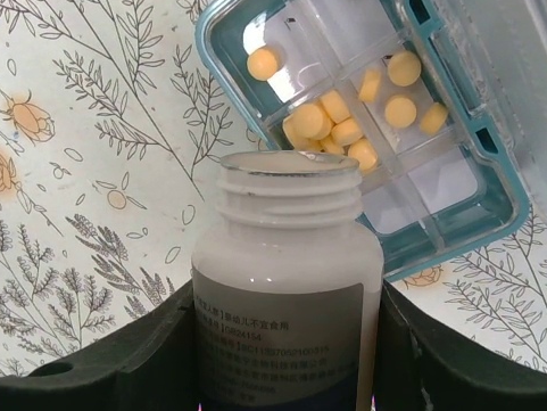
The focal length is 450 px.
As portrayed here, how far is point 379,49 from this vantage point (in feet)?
0.479

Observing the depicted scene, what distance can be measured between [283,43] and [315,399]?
0.111 m

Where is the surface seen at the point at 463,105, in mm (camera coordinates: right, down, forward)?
(58, -31, 136)

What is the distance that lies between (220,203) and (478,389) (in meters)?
0.070

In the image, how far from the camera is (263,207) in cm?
9.9

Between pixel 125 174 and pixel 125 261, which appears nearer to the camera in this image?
pixel 125 174

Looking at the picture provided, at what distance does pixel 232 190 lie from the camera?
0.102 meters

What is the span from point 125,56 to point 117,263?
3.90 inches

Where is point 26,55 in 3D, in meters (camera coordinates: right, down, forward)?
(-0.095, -0.058, 0.179)

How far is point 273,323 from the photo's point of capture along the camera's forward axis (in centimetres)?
9.9

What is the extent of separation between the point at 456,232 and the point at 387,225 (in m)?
0.027

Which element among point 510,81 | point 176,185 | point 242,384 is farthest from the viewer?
point 176,185

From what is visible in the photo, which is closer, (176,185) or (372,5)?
(372,5)

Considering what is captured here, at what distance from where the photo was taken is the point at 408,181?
162 mm

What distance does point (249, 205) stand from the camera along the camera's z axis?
3.95 inches

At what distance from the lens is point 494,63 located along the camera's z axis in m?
0.139

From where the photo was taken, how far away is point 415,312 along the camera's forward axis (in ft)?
0.345

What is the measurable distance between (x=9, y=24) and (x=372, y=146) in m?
0.143

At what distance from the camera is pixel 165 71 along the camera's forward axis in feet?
0.554

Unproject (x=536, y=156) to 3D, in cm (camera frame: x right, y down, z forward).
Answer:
(8.9, -1.7, 14.7)

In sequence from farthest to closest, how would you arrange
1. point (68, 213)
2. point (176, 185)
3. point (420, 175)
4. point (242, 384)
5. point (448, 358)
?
1. point (68, 213)
2. point (176, 185)
3. point (420, 175)
4. point (242, 384)
5. point (448, 358)

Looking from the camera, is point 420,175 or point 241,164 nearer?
point 241,164

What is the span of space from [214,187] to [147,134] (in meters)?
0.034
